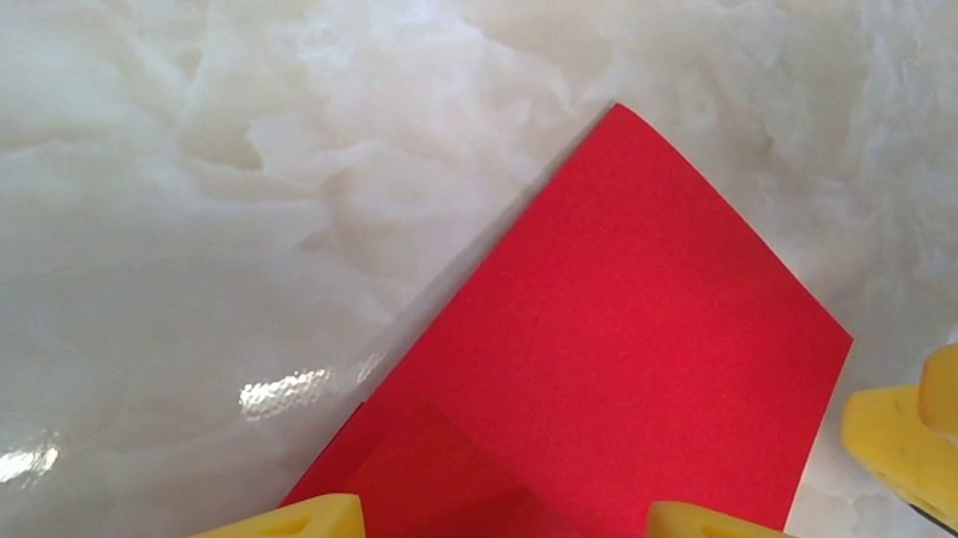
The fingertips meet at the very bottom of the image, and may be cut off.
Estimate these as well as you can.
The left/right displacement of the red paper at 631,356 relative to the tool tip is 3.0 centimeters to the right.
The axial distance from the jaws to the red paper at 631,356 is 6.4 centimeters.
